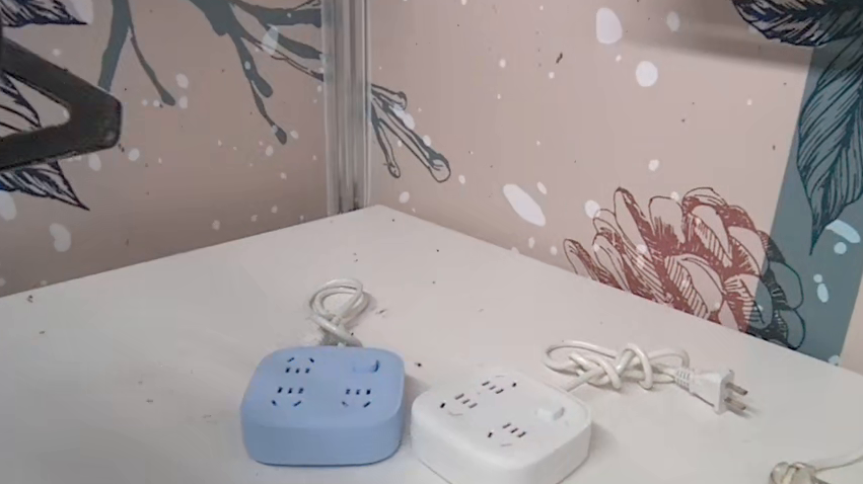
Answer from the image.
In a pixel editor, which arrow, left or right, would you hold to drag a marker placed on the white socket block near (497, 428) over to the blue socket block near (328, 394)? left
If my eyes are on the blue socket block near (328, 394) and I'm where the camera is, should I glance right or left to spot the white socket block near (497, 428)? right
